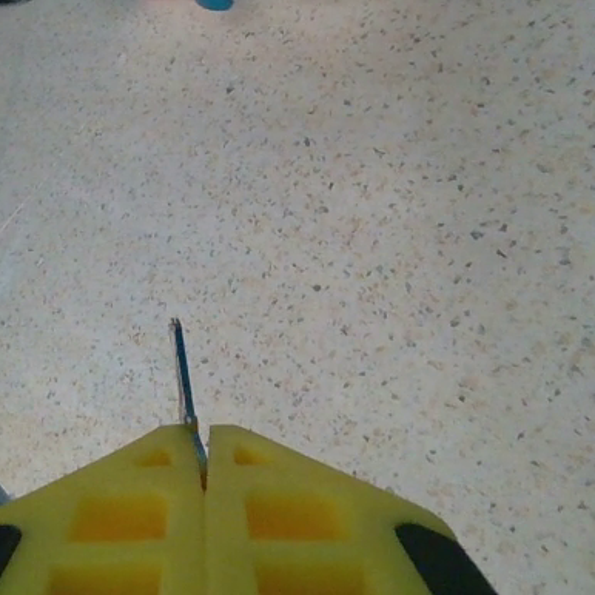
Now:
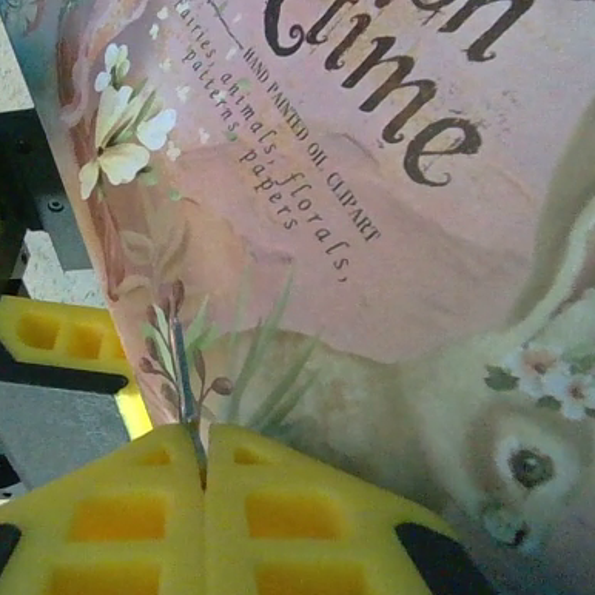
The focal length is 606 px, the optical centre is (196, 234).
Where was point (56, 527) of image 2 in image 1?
on the gripper
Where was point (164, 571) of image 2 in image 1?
on the gripper
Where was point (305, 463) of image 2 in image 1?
on the gripper
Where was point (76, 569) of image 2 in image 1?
on the gripper
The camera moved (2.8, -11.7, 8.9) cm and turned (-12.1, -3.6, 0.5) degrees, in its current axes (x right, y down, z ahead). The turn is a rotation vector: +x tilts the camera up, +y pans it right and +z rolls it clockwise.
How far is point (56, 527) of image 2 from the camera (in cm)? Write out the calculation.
Match in image 1: it moves with the camera, so can't triangulate
Estimated depth ~ 6.4 cm
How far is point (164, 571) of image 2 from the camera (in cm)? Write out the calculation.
Match in image 1: it moves with the camera, so can't triangulate
Estimated depth ~ 5.7 cm
